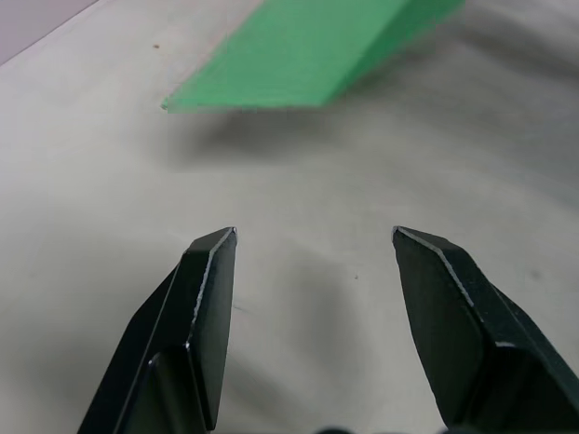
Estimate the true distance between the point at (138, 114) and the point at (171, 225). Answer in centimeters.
7.0
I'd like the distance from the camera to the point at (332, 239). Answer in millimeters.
147
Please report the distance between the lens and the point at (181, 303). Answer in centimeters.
6.4
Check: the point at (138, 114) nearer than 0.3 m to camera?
yes
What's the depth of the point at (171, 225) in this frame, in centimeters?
14.5
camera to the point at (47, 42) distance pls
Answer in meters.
0.215
